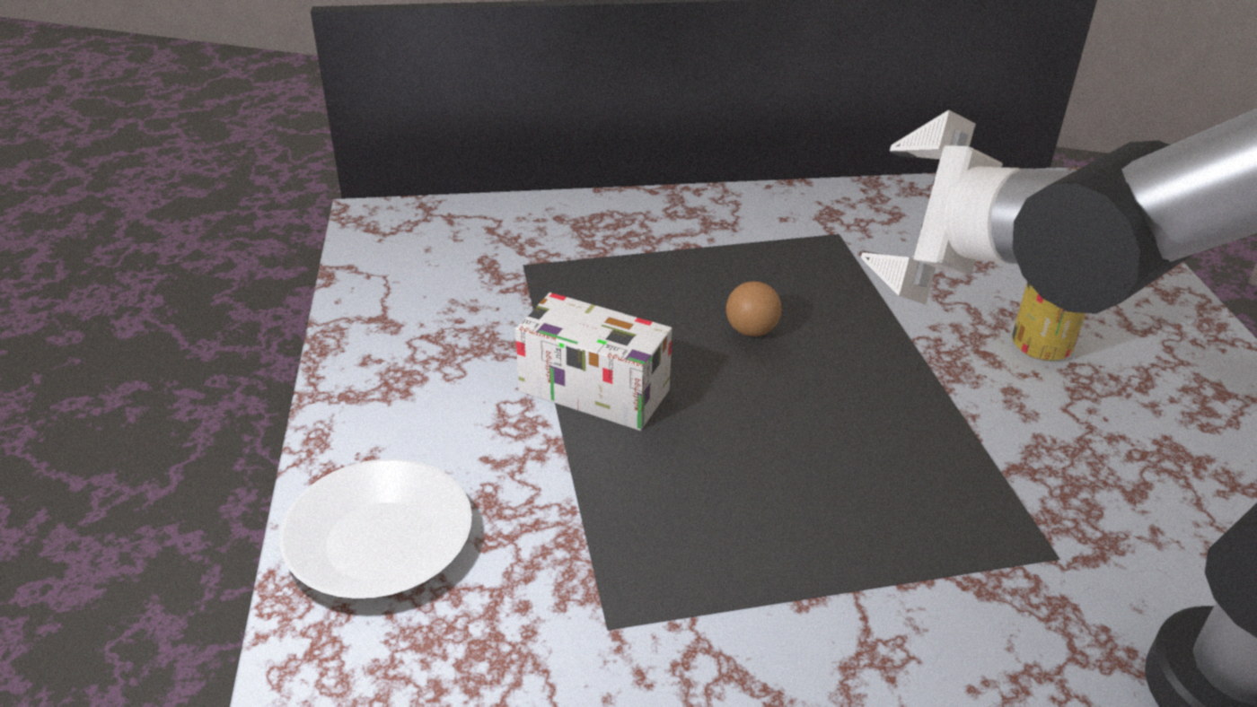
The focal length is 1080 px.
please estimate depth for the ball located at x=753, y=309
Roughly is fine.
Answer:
Somewhere near 1092 mm.
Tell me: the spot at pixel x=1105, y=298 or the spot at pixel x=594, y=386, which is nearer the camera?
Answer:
It's the spot at pixel x=1105, y=298.
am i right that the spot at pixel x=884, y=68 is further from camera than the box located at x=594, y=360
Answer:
Yes.
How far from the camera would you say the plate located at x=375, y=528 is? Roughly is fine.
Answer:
I'd estimate 905 mm.
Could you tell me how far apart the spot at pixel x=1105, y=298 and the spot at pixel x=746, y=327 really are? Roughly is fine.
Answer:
That's roughly 460 mm.
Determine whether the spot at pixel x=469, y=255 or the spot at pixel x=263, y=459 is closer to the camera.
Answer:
The spot at pixel x=469, y=255, by the look of it.
